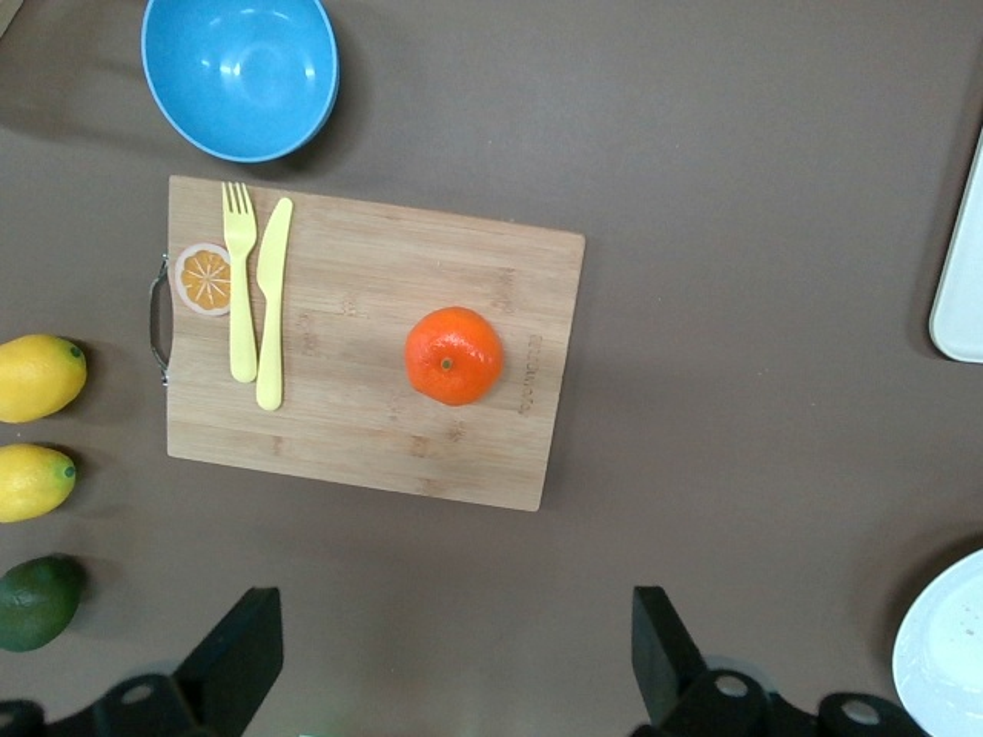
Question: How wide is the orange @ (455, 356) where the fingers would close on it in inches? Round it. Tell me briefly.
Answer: About 3 inches across.

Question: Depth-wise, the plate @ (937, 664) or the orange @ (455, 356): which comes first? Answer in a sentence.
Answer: The orange sits closer.

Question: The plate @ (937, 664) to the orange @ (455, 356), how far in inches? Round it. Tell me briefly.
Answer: Roughly 21 inches in a straight line.

